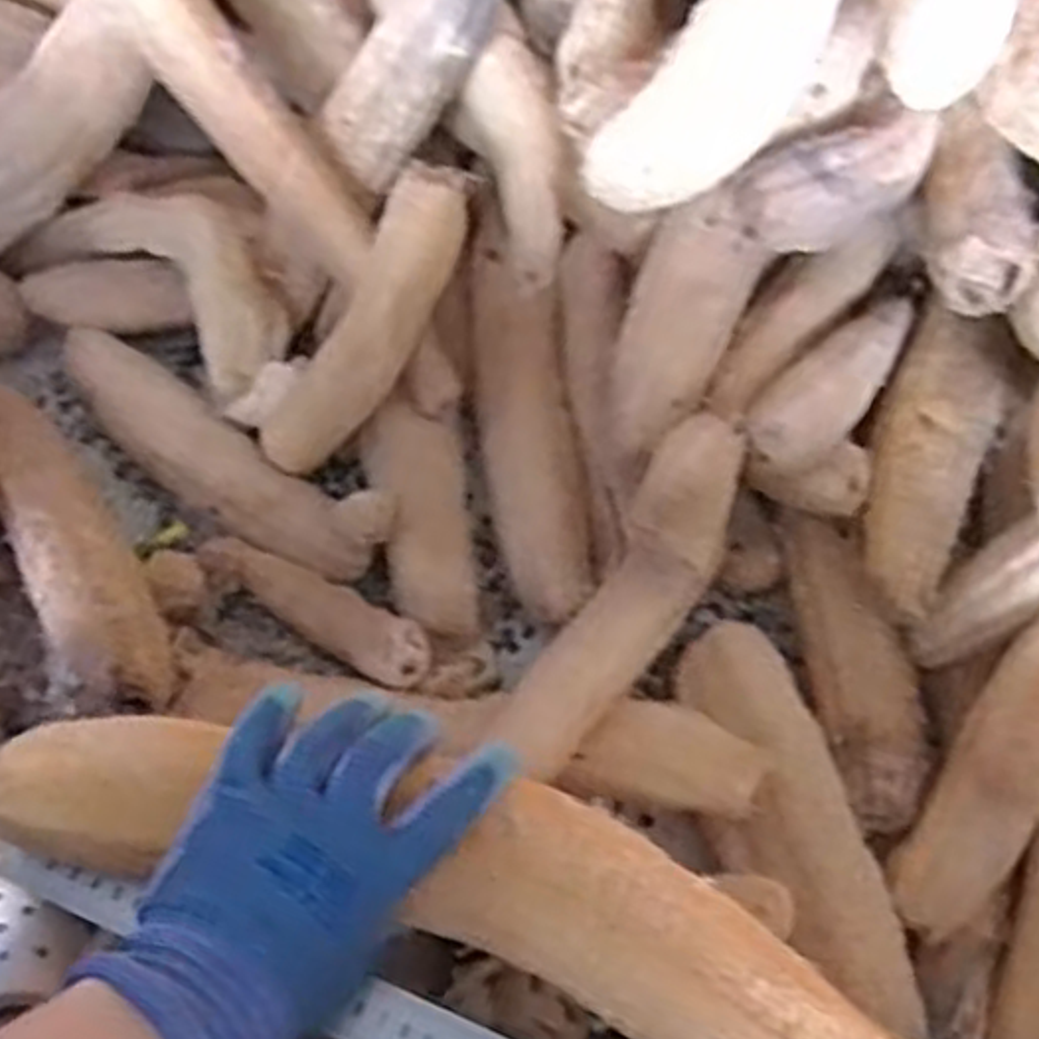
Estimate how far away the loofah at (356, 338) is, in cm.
86.3
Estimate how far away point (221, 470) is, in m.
0.895
